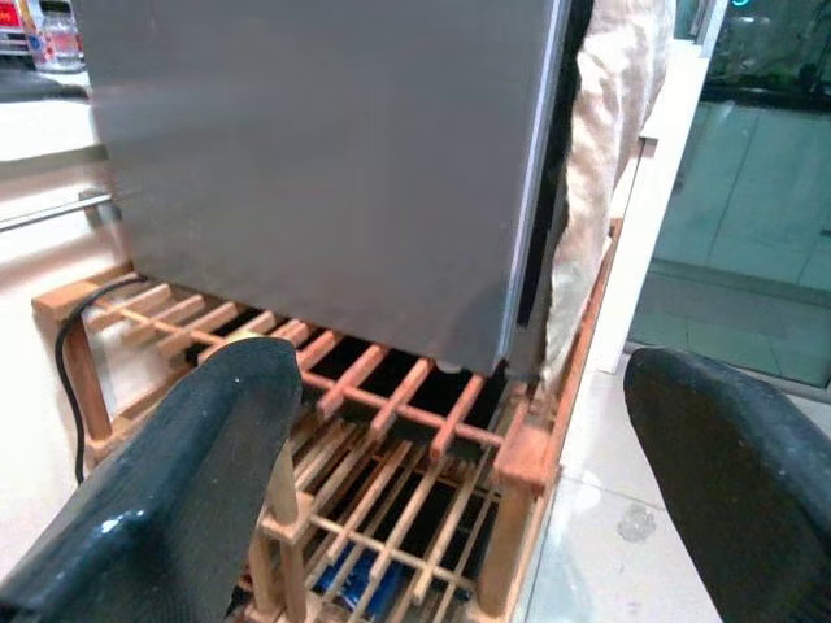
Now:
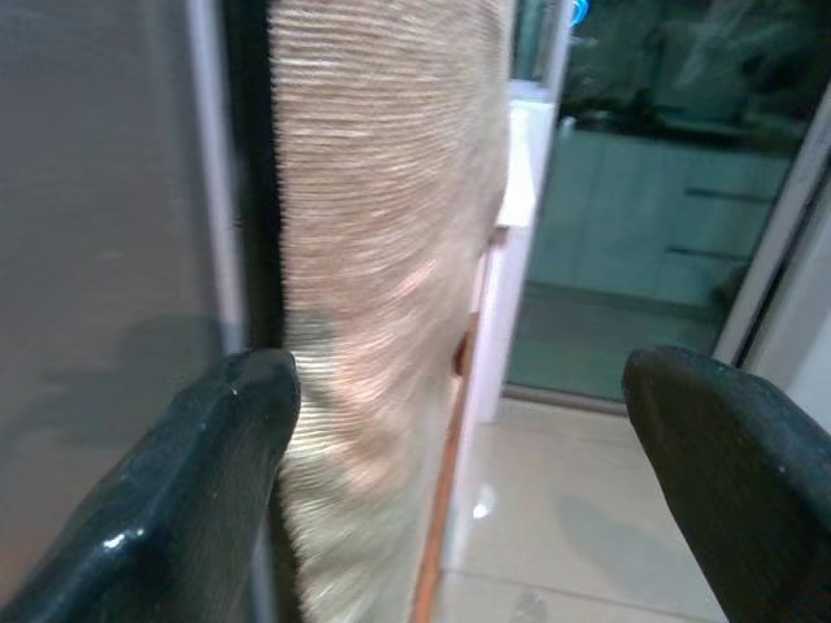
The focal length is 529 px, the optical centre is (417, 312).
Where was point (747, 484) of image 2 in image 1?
on the gripper
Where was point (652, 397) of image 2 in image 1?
on the gripper
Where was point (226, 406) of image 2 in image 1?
on the gripper
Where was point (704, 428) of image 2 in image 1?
on the gripper
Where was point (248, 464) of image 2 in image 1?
on the gripper
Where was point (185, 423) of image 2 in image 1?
on the gripper
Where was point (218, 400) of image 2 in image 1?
on the gripper
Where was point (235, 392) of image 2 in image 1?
on the gripper
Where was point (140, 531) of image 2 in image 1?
on the gripper
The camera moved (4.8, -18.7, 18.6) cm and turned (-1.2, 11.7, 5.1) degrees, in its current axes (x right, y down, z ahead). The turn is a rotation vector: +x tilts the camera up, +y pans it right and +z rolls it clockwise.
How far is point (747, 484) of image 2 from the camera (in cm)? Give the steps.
In image 1: it moves with the camera, so can't triangulate
Depth ≈ 6.7 cm
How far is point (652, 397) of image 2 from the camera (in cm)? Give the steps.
In image 1: it moves with the camera, so can't triangulate
Depth ≈ 9.2 cm
